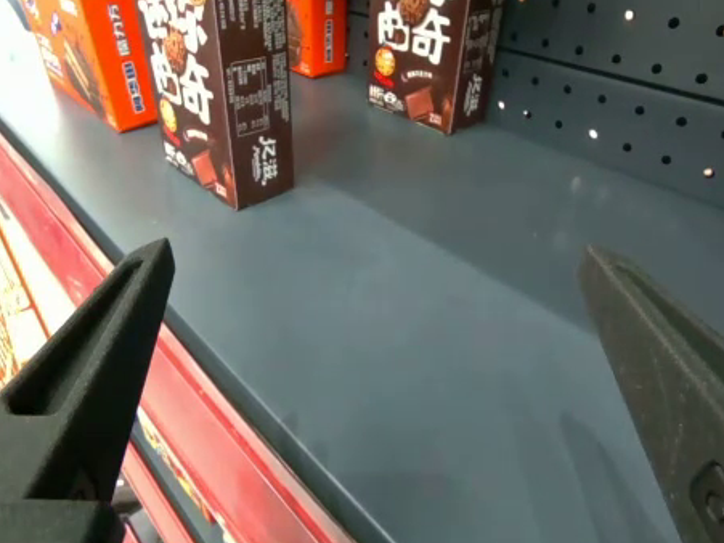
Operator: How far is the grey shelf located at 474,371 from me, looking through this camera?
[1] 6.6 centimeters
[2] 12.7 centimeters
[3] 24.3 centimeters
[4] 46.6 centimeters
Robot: 3
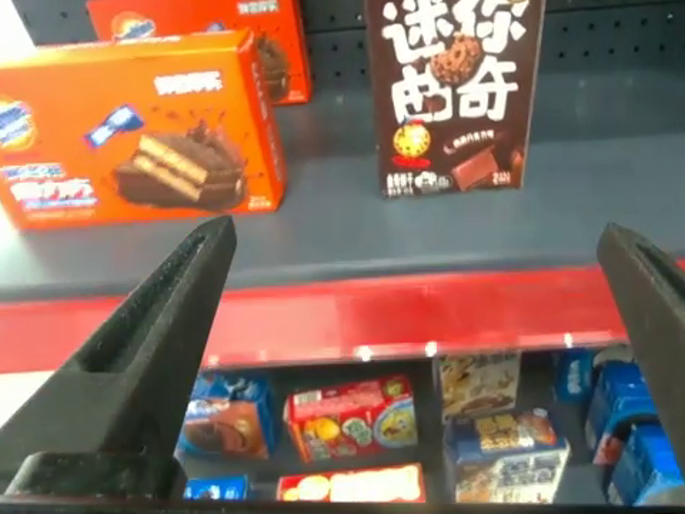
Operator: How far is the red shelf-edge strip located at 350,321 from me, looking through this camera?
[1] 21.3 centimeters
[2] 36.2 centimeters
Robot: 1
